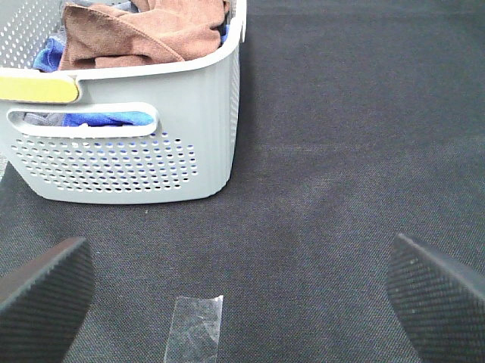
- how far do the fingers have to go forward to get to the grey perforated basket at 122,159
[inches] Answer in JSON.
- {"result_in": 9.1}
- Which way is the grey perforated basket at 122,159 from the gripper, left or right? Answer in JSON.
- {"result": "left"}
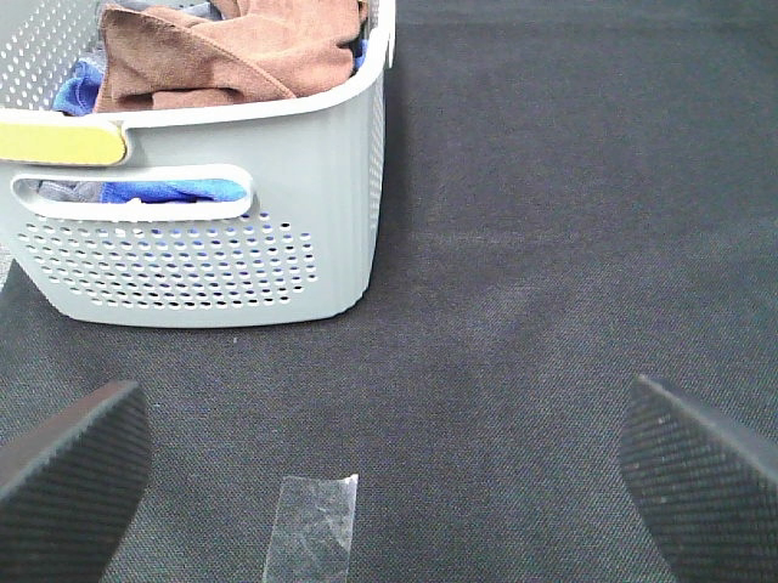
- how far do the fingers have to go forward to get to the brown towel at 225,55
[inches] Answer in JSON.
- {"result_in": 14.0}
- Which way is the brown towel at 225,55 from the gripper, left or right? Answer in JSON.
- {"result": "left"}
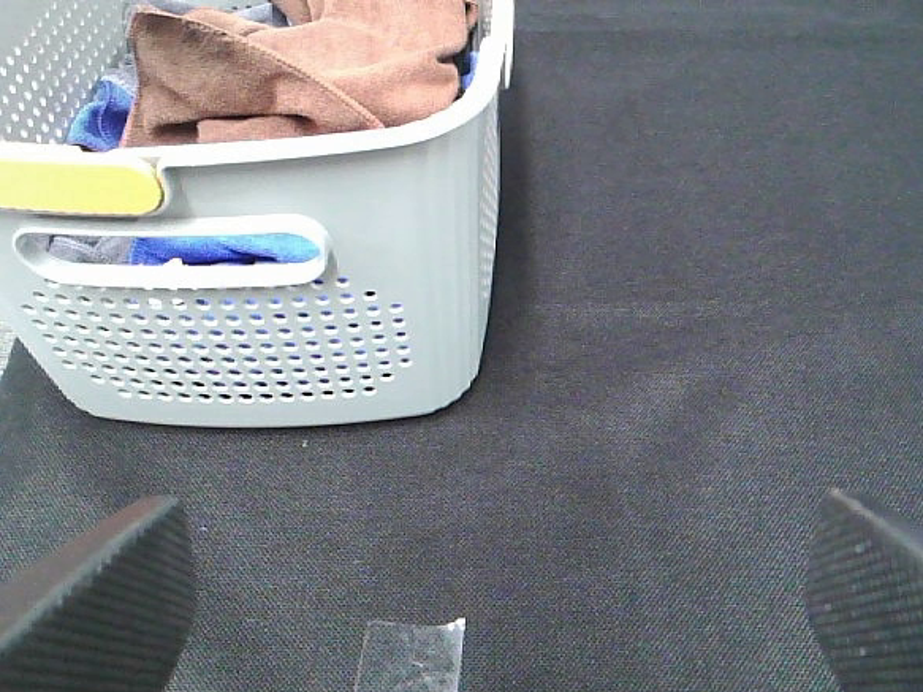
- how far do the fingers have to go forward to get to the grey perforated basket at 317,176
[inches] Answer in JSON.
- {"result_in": 7.2}
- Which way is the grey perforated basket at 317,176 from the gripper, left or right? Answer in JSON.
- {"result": "left"}
